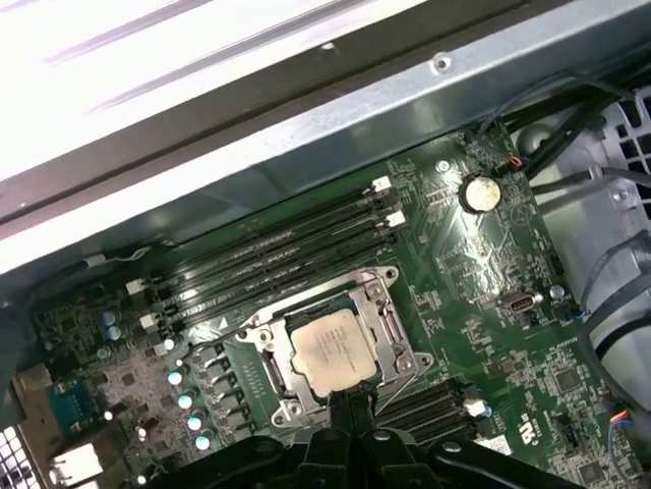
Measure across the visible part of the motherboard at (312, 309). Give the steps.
Actual size ≈ 31.8 cm
Edge pixels: (37, 309), (578, 310)
Size in pixels = √((578 − 37)² + (310 − 309)²) = 541 px
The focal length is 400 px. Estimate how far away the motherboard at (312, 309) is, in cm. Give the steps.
Distance from the camera = focal length × actual size ÷ size in pixels = 400 × 31.8 ÷ 541 = 23.5 cm
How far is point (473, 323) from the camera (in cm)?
24.1
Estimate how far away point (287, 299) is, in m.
0.239
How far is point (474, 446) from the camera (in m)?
0.108
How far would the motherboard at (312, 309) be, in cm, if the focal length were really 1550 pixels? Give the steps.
Distance from the camera = focal length × actual size ÷ size in pixels = 1550 × 31.8 ÷ 541 = 91.1 cm
